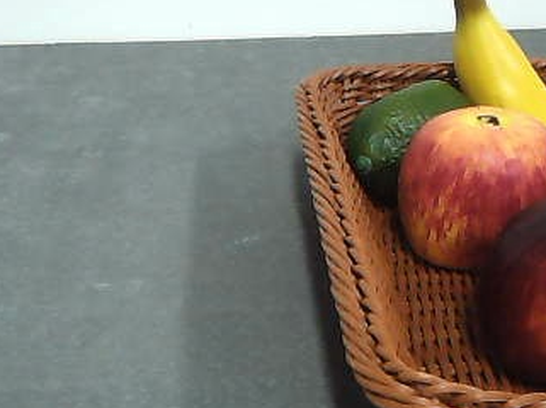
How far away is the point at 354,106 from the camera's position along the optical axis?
0.451 metres

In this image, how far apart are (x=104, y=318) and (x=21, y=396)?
58mm

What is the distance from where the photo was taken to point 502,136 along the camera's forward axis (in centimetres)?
33.4

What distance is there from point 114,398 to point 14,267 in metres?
0.118

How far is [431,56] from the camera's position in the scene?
67.4cm

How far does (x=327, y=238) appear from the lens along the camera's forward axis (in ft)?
0.965

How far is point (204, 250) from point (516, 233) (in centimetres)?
16.6

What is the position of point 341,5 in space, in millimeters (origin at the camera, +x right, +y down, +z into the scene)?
(61, -179, 724)

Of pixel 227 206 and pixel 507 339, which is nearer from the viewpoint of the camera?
pixel 507 339

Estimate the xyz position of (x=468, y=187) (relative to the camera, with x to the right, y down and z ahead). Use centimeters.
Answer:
(8.2, -0.7, 32.9)

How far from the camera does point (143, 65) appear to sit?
665mm

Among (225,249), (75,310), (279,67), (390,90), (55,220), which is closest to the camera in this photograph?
(75,310)

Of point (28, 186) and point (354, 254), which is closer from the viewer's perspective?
point (354, 254)

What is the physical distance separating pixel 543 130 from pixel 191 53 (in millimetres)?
408

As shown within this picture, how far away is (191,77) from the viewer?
25.09 inches

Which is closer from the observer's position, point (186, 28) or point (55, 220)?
point (55, 220)

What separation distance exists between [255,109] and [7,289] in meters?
0.261

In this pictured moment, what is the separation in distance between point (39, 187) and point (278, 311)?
0.624 ft

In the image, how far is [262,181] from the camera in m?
0.470

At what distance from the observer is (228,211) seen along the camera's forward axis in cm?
43.5

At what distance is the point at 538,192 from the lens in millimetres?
331

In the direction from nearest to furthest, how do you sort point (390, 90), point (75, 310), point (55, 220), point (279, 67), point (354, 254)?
point (354, 254)
point (75, 310)
point (55, 220)
point (390, 90)
point (279, 67)

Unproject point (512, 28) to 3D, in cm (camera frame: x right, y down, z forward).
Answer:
(22.4, -16.3, 74.9)
